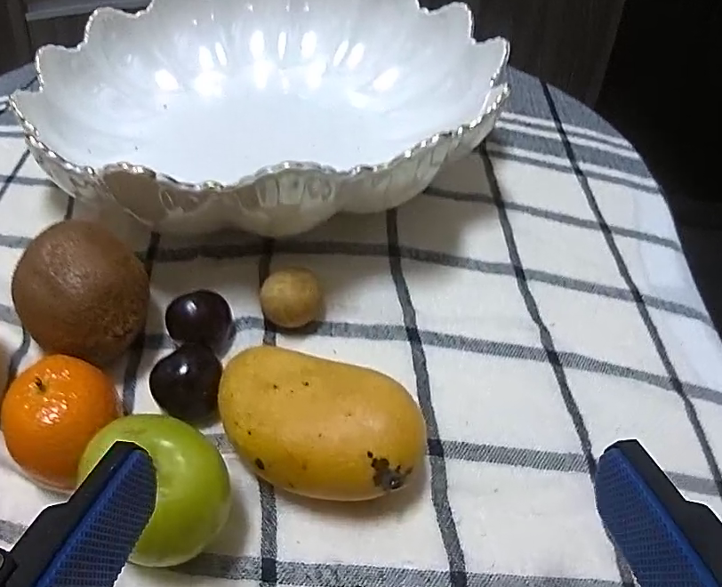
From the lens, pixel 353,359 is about 22.4 cm away.
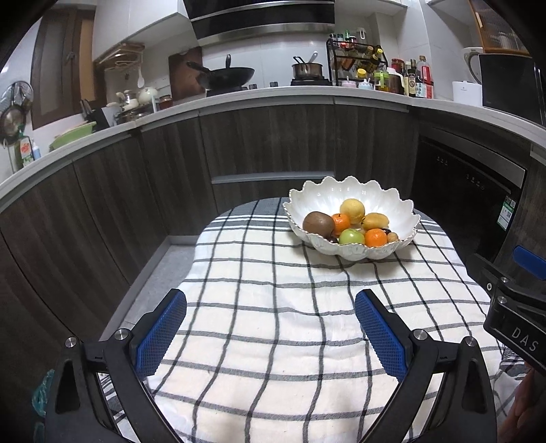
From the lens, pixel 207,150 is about 89.6 cm away.
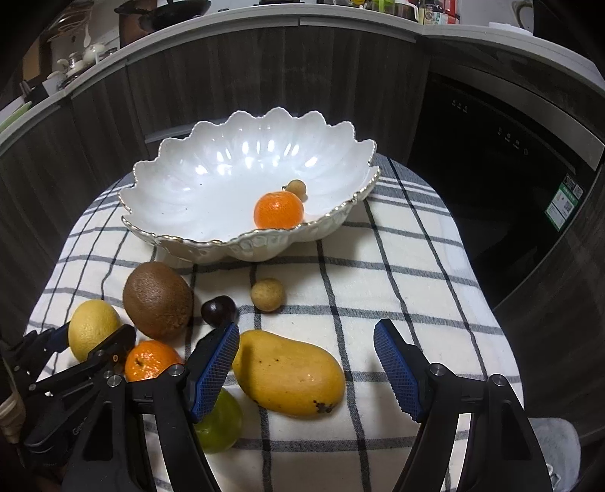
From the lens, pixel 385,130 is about 68.9 cm away.
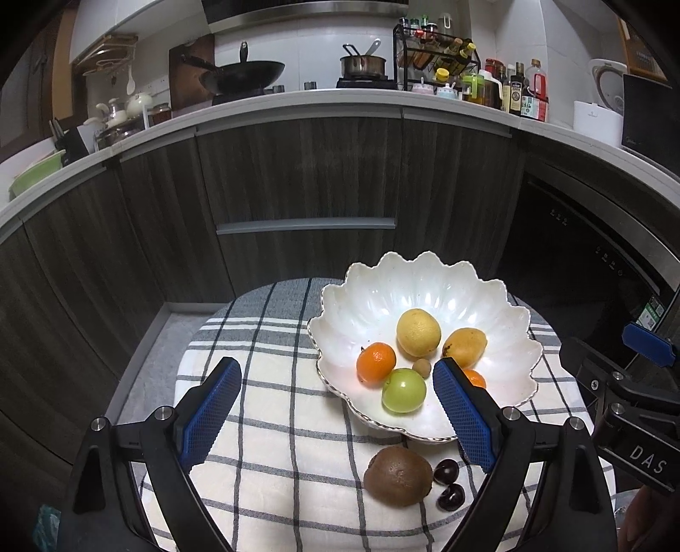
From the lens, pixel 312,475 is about 21.3 cm away.
